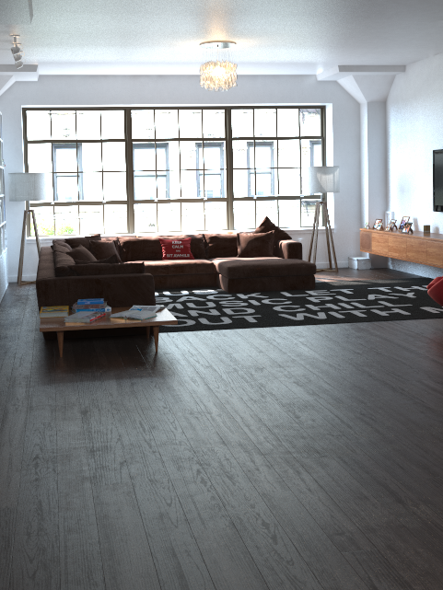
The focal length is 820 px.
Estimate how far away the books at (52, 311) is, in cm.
707.1
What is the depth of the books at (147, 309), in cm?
720.6
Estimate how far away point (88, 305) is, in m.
7.170
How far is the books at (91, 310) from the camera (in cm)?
718.6
